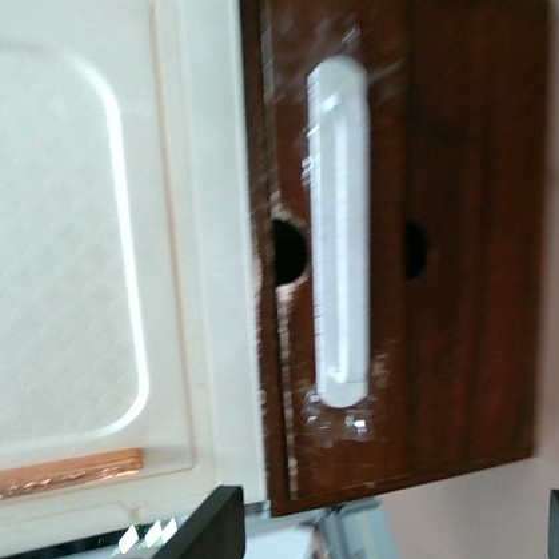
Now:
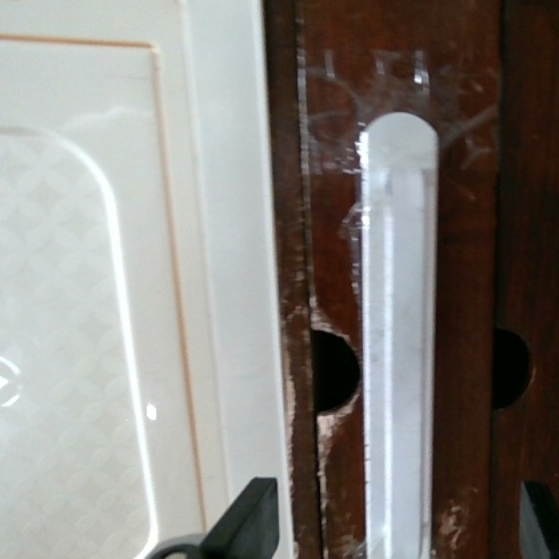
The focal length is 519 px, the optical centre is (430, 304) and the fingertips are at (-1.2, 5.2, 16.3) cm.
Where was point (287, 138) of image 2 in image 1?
[253, 72]
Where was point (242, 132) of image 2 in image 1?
[219, 65]
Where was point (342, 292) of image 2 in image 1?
[296, 189]
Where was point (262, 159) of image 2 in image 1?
[236, 85]
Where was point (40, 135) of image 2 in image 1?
[51, 53]
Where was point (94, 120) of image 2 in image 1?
[99, 43]
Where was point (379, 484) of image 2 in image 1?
[330, 335]
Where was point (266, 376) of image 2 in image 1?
[237, 255]
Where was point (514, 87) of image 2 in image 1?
[415, 47]
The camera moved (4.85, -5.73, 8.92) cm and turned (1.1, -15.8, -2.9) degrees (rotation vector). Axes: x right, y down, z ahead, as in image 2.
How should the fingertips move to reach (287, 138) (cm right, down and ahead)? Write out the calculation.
Same point in image 1: (253, 72)
Lens distortion: small
Without the rotation = (253, 72) rotated by (-1.1, 15.8, 2.9) degrees = (414, 90)
Shift in x = 414 − 287 = 127 px
Pixels from centre = 414 − 430 = -16 px
Depth = (focal length × move right − pixels from centre × move ahead) / shift = (519 × 4.85 − (-16) × 8.92) / 127 = (2517.15 − (-142.72)) / 127 = 2659.87 / 127 = 20.9 cm
Right of the camera = (x − centre x) × depth / focal length = (287 − 430) × 20.9 / 519 = -5.8 cm
Down from the camera = (y − centre y) × depth / focal length = (138 − 304) × 20.9 / 519 = -6.7 cm
Offset = (right, down, depth) − fingertips = (-5.8, -6.7, 20.9) − (-1.2, 5.2, 16.3) = (-4.6, -11.9, 4.6) cm
If I closed now, would that point be between the fingertips? no
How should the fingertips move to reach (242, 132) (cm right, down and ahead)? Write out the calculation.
Same point in image 1: (219, 65)
Lens distortion: small
Without the rotation = (219, 65) rotated by (-1.1, 15.8, 2.9) degrees = (384, 86)
Shift in x = 384 − 242 = 142 px
Pixels from centre = 384 − 430 = -46 px
Depth = (focal length × move right − pixels from centre × move ahead) / shift = (519 × 4.85 − (-46) × 8.92) / 142 = (2517.15 − (-410.32)) / 142 = 2927.47 / 142 = 20.6 cm
Right of the camera = (x − centre x) × depth / focal length = (242 − 430) × 20.6 / 519 = -7.5 cm
Down from the camera = (y − centre y) × depth / focal length = (132 − 304) × 20.6 / 519 = -6.8 cm
Offset = (right, down, depth) − fingertips = (-7.5, -6.8, 20.6) − (-1.2, 5.2, 16.3) = (-6.3, -12.0, 4.3) cm
If I closed now, would that point be between the fingertips? no
